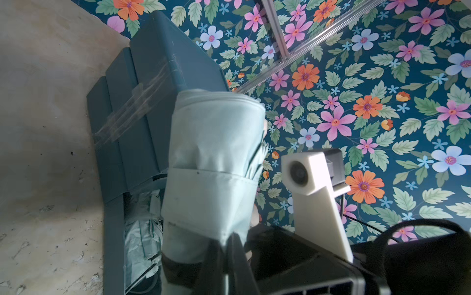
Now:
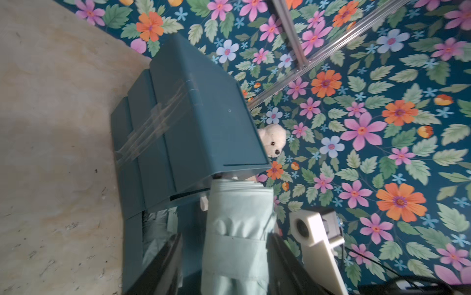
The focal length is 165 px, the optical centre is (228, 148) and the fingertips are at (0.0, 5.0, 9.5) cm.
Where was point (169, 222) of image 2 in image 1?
[152, 205]
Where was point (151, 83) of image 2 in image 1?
[131, 62]
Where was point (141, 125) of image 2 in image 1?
[121, 105]
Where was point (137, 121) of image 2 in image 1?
[116, 102]
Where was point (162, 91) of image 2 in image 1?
[143, 70]
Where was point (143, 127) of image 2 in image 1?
[124, 108]
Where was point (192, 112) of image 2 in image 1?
[175, 92]
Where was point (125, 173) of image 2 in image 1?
[104, 156]
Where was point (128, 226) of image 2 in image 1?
[109, 209]
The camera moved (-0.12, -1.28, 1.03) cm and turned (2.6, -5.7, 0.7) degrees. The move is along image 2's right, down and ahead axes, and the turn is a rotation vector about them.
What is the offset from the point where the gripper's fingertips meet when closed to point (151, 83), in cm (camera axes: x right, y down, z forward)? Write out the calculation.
Match in image 1: (131, 62)
Lens distortion: small
With the camera's turn undone = (131, 62) rotated by (-2.6, 5.7, -0.7) degrees = (153, 76)
Disparity in y = 76 − 83 = -7 px, too small to triangulate
Depth by eye ≈ 26.5 cm
Right of the camera ≈ -12.4 cm
Down from the camera ≈ -9.8 cm
From the fingertips = (right, down, depth) − fingertips = (-12.4, -9.8, 26.5) − (0.0, 5.0, 9.5) = (-12.4, -14.8, 17.0) cm
Would closing now pinch that exact spot? no
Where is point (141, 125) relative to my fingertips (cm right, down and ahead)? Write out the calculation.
Match in image 1: (121, 105)
Lens distortion: small
With the camera's turn undone = (121, 105) rotated by (-2.6, 5.7, -0.7) degrees = (143, 116)
Disparity in y = 116 − 125 = -9 px, too small to triangulate
Depth by eye ≈ 26.3 cm
Right of the camera ≈ -13.8 cm
Down from the camera ≈ -3.5 cm
From the fingertips = (right, down, depth) − fingertips = (-13.8, -3.5, 26.3) − (0.0, 5.0, 9.5) = (-13.8, -8.5, 16.8) cm
Would closing now pinch that exact spot? no
